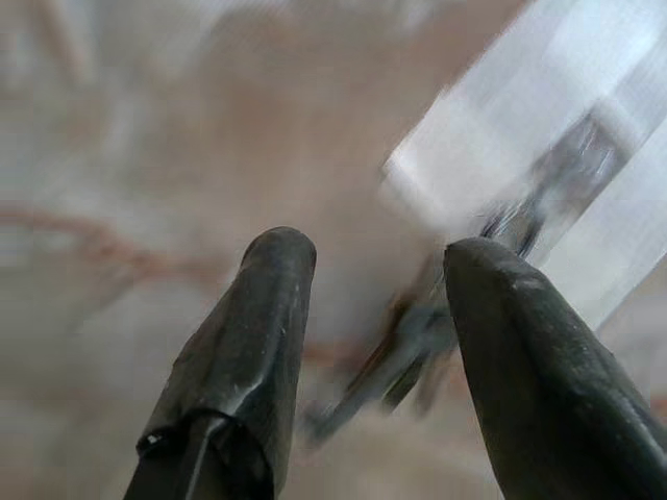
The distance between the lens and the spot at pixel (617, 308) is 14.1 cm.
Along the camera's viewing axis, the spot at pixel (140, 34) is 11.1 cm out.
Weighing the spot at pixel (370, 72) against the spot at pixel (63, 408) for camera distance, the nearer is the spot at pixel (370, 72).
A string stretched from the spot at pixel (140, 34) to the spot at pixel (63, 408) would measure 12.8 cm.
The z-distance from the camera to the spot at pixel (369, 106) is 11.9 cm.
In camera coordinates, the spot at pixel (128, 290) has a depth of 13.5 cm.
The spot at pixel (258, 96) lies at roughly 11.7 cm from the camera.
